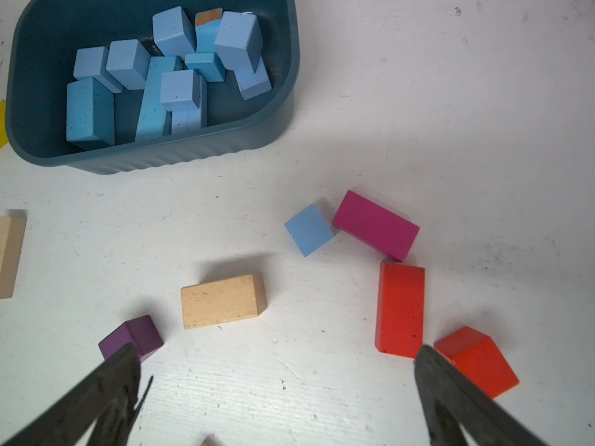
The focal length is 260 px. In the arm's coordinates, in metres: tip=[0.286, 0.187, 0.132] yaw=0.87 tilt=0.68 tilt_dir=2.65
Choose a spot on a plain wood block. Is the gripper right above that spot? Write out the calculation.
Plain wood block: pixel (225, 300)
Going straight down, the gripper lands at: (303, 309)
Gap right in the image ≈ -0.055 m
Gap up in the image ≈ 0.008 m
Image right, in the arm's axes = (cos(yaw), sin(yaw)) = (cos(0.87), sin(0.87)) = (0.645, 0.764)
Image up, in the arm's axes = (-sin(yaw), cos(yaw)) = (-0.764, 0.645)
Move = gap right × image right + gap up × image up = -0.055 × (0.645, 0.764) + 0.008 × (-0.764, 0.645) = (-0.042, -0.037) m
New position = tip + move = (0.286, 0.187) + (-0.042, -0.037) = (0.244, 0.150) m
Length of the move = √((-0.042)² + (-0.037)²) = 0.056 m
Lined up (within 0.02 m)? 0.056 ≥ 0.02, so no
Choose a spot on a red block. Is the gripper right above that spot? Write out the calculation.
Red block: pixel (469, 349)
Going straight down, the gripper lands at: (303, 309)
Gap right in the image ≈ 0.110 m
Gap up in the image ≈ -0.016 m
Image right, in the arm's axes = (cos(yaw), sin(yaw)) = (cos(0.87), sin(0.87)) = (0.645, 0.764)
Image up, in the arm's axes = (-sin(yaw), cos(yaw)) = (-0.764, 0.645)
Move = gap right × image right + gap up × image up = 0.110 × (0.645, 0.764) + (-0.016) × (-0.764, 0.645) = (0.083, 0.074) m
New position = tip + move = (0.286, 0.187) + (0.083, 0.074) = (0.369, 0.261) m
Length of the move = √(0.083² + 0.074²) = 0.111 m
Lined up (within 0.02 m)? 0.111 ≥ 0.02, so no
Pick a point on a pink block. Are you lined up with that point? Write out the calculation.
Pink block: pixel (363, 219)
Going straight down, the gripper lands at: (303, 309)
Gap right in the image ≈ 0.049 m
Gap up in the image ≈ 0.068 m
Image right, in the arm's axes = (cos(yaw), sin(yaw)) = (cos(0.87), sin(0.87)) = (0.645, 0.764)
Image up, in the arm's axes = (-sin(yaw), cos(yaw)) = (-0.764, 0.645)
Move = gap right × image right + gap up × image up = 0.049 × (0.645, 0.764) + 0.068 × (-0.764, 0.645) = (-0.020, 0.081) m
New position = tip + move = (0.286, 0.187) + (-0.020, 0.081) = (0.266, 0.268) m
Length of the move = √((-0.020)² + 0.081²) = 0.083 m
Lined up (within 0.02 m)? 0.083 ≥ 0.02, so no
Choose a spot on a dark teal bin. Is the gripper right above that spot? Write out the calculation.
Dark teal bin: pixel (85, 13)
Going straight down, the gripper lands at: (303, 309)
Gap right in the image ≈ -0.216 m
Gap up in the image ≈ 0.265 m
Image right, in the arm's axes = (cos(yaw), sin(yaw)) = (cos(0.87), sin(0.87)) = (0.645, 0.764)
Image up, in the arm's axes = (-sin(yaw), cos(yaw)) = (-0.764, 0.645)
Move = gap right × image right + gap up × image up = -0.216 × (0.645, 0.764) + 0.265 × (-0.764, 0.645) = (-0.342, 0.006) m
New position = tip + move = (0.286, 0.187) + (-0.342, 0.006) = (-0.056, 0.193) m
Length of the move = √((-0.342)² + 0.006²) = 0.342 m
Lined up (within 0.02 m)? 0.342 ≥ 0.02, so no
